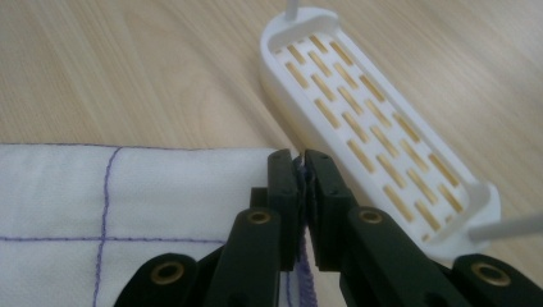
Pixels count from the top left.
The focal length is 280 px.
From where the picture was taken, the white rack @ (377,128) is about 16.5 centimetres away.
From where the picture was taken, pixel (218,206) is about 15.3 centimetres away.
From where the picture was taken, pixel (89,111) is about 16.8 centimetres away.
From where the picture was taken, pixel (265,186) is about 15.7 centimetres away.
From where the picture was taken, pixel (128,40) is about 18.9 centimetres away.
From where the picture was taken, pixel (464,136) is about 18.3 centimetres away.
